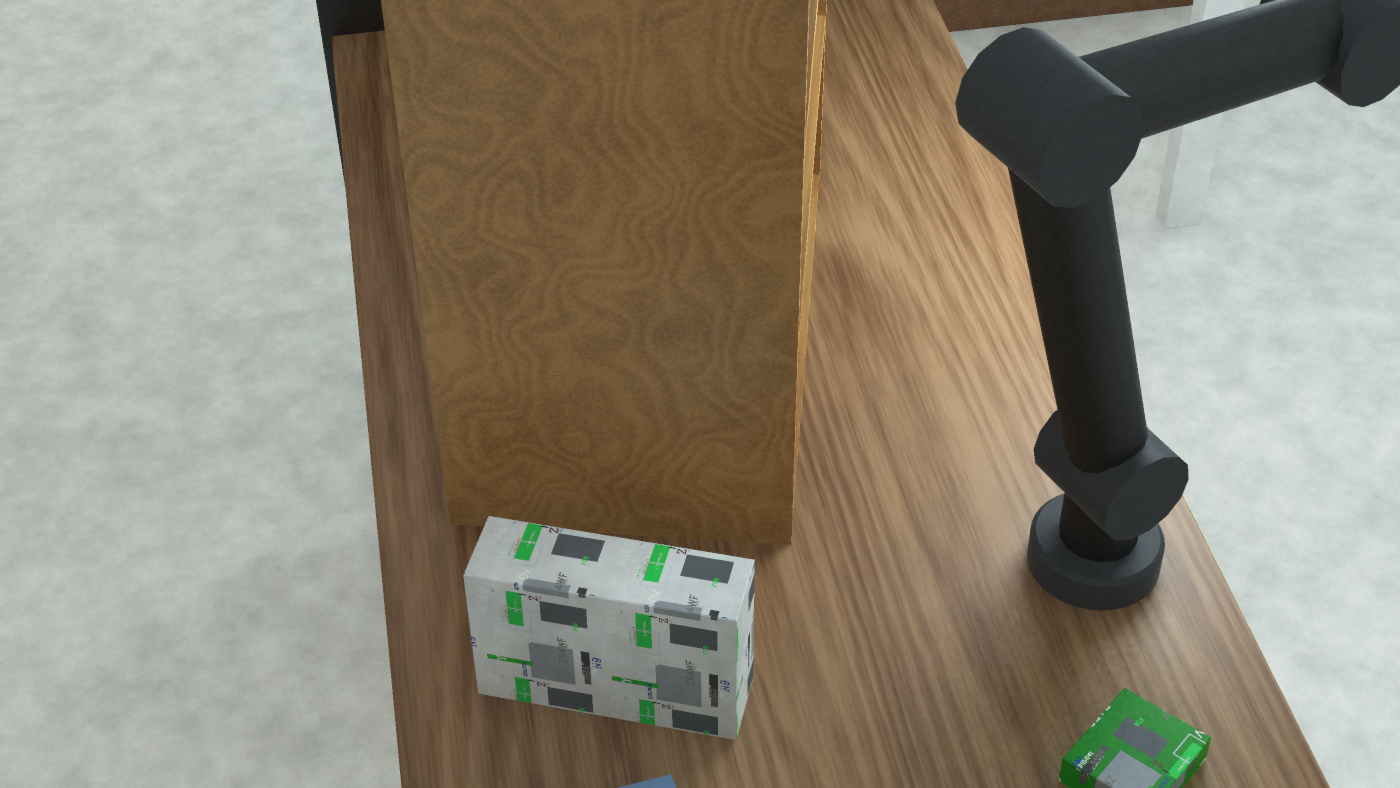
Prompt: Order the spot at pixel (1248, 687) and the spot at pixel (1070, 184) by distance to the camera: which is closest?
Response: spot at pixel (1070, 184)

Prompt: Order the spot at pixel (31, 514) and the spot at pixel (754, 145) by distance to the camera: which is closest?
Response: spot at pixel (754, 145)

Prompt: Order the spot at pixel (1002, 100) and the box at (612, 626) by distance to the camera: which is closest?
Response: spot at pixel (1002, 100)

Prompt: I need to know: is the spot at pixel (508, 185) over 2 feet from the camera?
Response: yes

